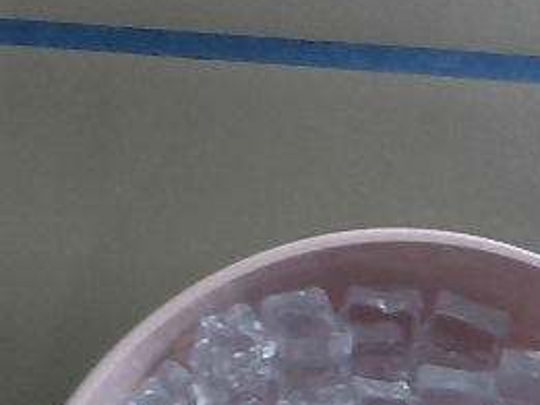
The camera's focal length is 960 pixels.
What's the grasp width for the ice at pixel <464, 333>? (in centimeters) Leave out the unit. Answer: 2.3
